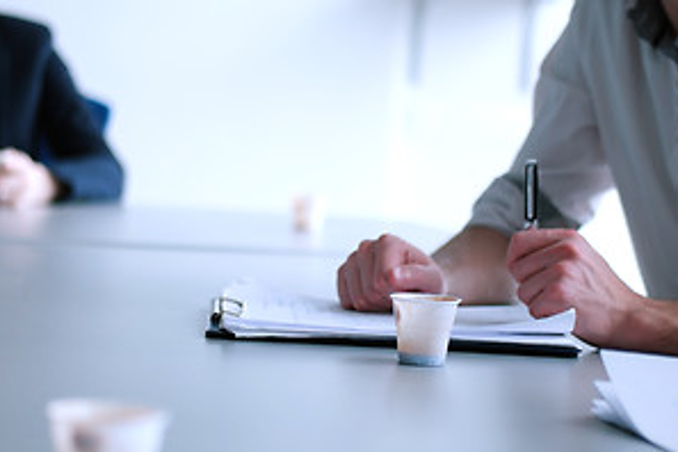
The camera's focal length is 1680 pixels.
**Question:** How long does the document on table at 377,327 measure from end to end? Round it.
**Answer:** 0.3 metres

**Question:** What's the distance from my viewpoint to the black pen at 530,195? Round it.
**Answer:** 1.4 metres

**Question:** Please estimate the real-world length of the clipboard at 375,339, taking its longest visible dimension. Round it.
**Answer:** 0.3 metres

